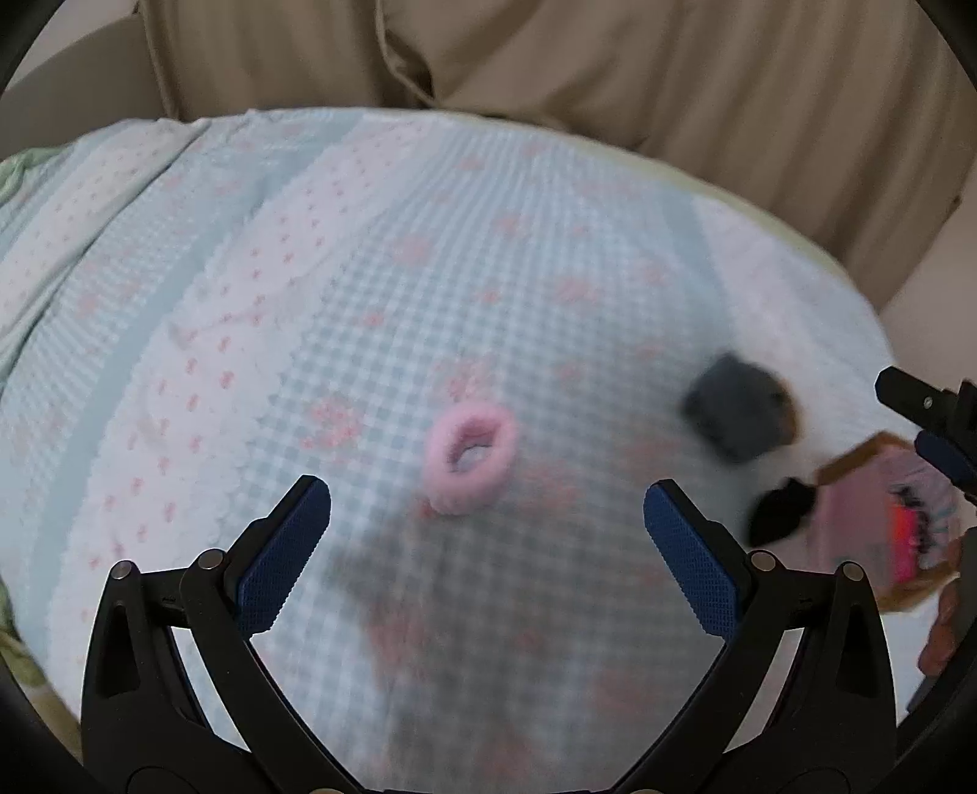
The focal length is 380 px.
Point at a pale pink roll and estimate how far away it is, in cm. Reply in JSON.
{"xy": [466, 426], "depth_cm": 21.9}
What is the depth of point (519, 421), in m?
0.285
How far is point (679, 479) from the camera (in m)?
0.274
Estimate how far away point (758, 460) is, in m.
0.290
